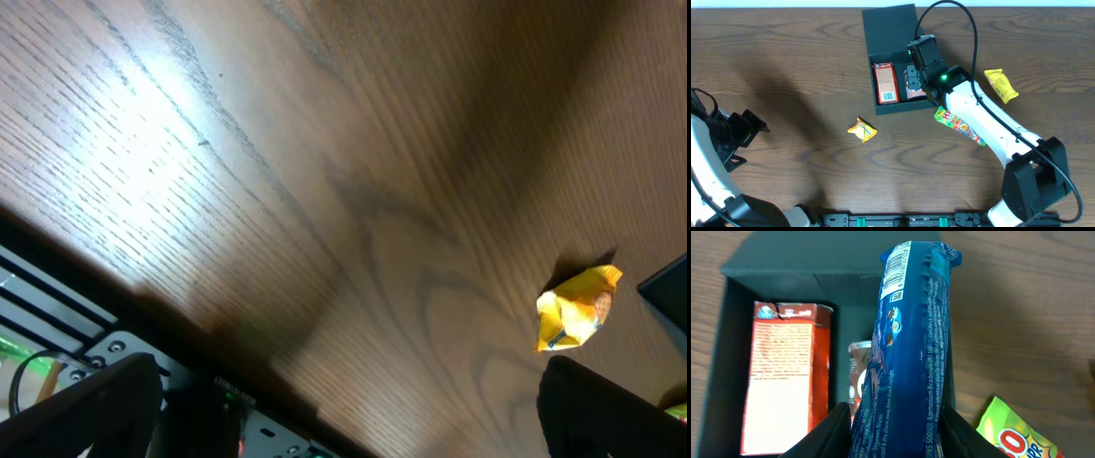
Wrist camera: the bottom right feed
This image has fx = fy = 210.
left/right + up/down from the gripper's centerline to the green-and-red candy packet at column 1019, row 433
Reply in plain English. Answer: You'd go 13.8 cm to the right and 10.8 cm down.
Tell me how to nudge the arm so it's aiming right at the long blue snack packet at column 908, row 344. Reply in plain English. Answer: Jog 0.7 cm to the right and 3.6 cm up.
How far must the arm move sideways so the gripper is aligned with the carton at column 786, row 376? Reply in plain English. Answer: Best guess: 9.8 cm to the left.
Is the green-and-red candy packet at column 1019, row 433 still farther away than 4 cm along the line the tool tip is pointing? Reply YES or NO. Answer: YES
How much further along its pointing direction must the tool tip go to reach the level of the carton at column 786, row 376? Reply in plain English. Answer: Roughly 8.7 cm.
